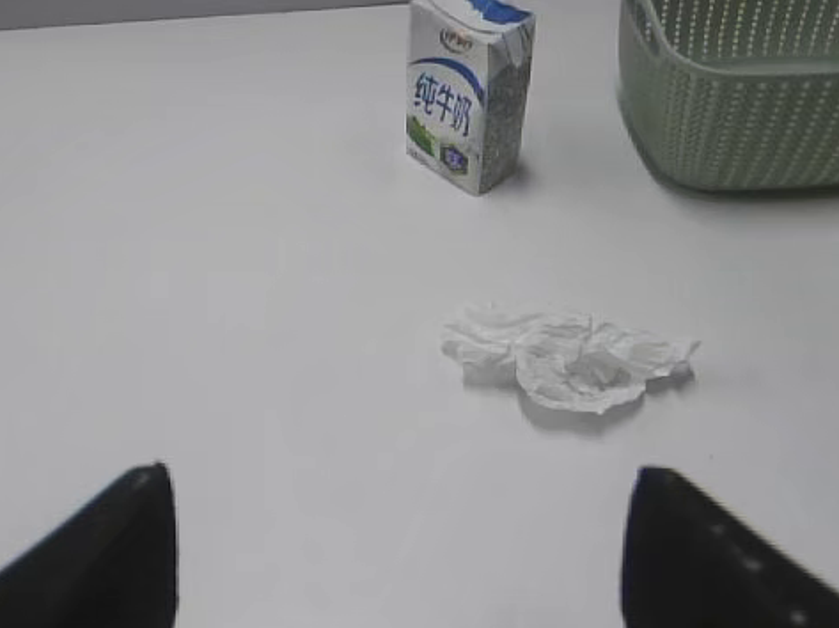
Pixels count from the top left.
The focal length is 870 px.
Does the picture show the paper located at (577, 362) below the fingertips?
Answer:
no
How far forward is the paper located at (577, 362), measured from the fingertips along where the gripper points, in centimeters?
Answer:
28.5 cm
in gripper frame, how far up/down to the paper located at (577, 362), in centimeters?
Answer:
down: 10.4 cm
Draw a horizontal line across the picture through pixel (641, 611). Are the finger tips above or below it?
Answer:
above
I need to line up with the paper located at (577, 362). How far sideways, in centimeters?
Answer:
right: 9.0 cm
